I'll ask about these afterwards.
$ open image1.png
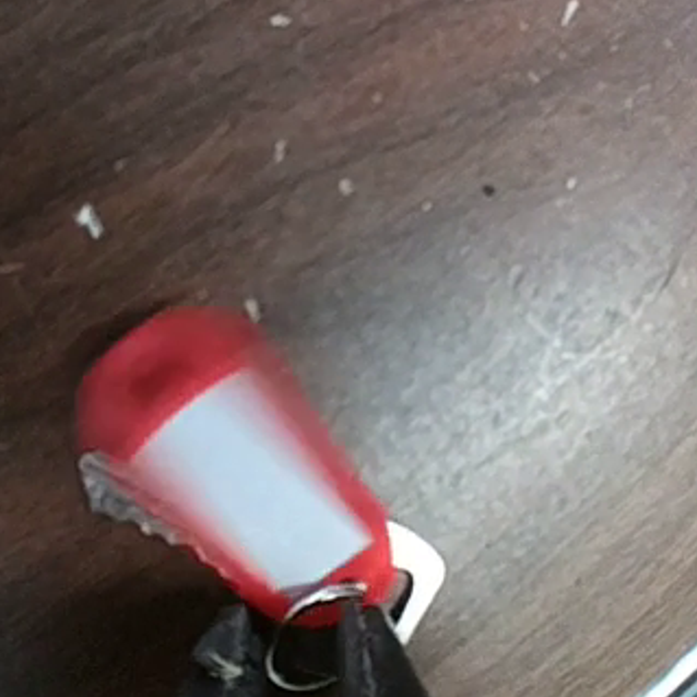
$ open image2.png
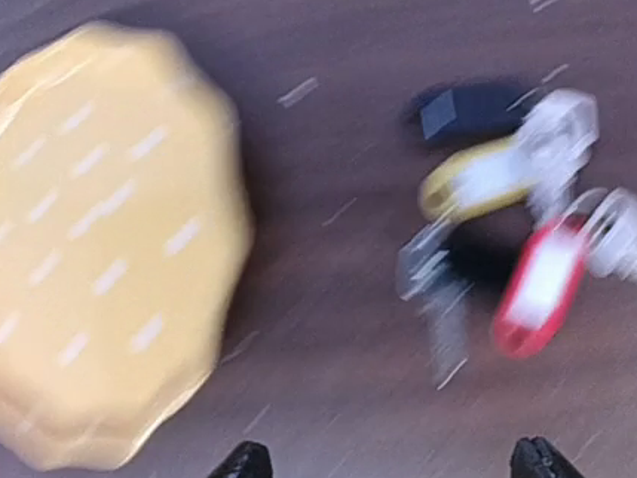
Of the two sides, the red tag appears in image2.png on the right.
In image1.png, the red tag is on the left.
